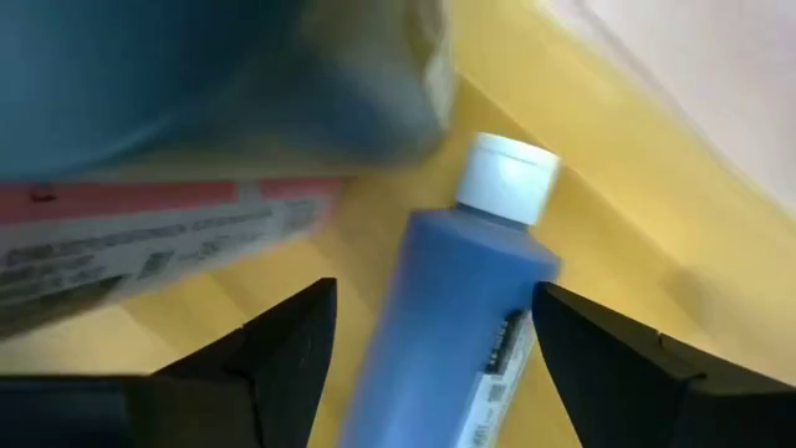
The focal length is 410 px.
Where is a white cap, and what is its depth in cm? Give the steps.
Location: (505, 177)
Endpoints: (496, 216), (520, 141)
Apparent size = sqrt((520 - 496)**2 + (216 - 141)**2) = 79 px
Actual size ~ 2.3 cm
Distance from the camera = focal length * actual size / apparent size = 410 * 2.3 / 79 = 11.9 cm
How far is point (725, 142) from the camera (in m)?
0.131
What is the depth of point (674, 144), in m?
0.133
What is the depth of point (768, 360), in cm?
14.1
